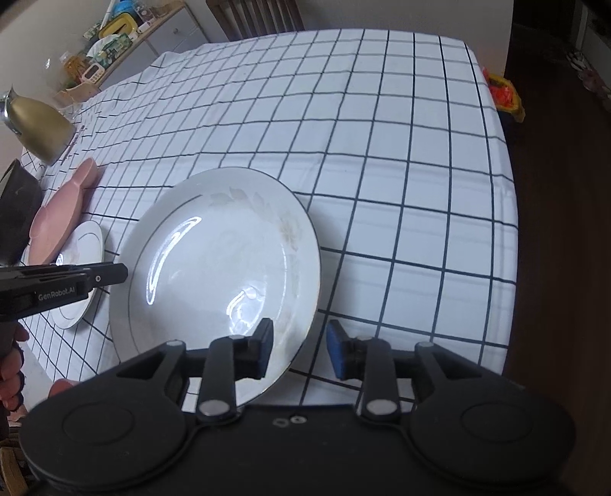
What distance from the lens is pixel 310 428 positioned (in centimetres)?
5.1

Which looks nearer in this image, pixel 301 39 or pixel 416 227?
pixel 416 227

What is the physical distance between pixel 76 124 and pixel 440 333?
0.996 metres

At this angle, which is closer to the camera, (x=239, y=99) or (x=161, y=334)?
(x=161, y=334)

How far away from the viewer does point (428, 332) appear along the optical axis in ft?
0.580

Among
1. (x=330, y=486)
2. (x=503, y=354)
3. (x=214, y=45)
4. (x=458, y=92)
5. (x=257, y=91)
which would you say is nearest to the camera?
(x=330, y=486)

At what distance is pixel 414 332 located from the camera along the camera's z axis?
0.590 feet

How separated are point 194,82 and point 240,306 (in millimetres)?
407

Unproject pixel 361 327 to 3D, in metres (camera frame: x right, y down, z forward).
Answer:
(0.043, 0.048, 0.192)

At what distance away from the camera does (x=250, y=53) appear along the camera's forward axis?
15.03 inches

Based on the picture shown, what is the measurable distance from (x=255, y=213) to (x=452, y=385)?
205mm

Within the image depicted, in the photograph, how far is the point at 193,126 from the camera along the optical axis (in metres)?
0.339

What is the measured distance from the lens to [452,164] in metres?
0.214

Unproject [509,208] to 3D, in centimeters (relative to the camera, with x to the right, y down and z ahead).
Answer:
(17.3, -4.2, 18.5)

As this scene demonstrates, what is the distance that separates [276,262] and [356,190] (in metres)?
0.090

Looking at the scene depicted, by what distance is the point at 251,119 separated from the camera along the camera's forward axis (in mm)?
306

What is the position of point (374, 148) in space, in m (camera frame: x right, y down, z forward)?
(0.069, -0.103, 0.242)

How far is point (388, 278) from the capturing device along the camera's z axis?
0.199 m

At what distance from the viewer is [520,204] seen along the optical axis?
0.854 meters

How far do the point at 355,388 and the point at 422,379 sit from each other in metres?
0.117

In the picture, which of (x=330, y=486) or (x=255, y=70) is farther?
(x=255, y=70)

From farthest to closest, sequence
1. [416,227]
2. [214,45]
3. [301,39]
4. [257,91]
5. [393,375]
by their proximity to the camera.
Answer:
[214,45] > [301,39] > [257,91] > [416,227] > [393,375]

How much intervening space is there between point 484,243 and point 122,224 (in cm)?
39.5
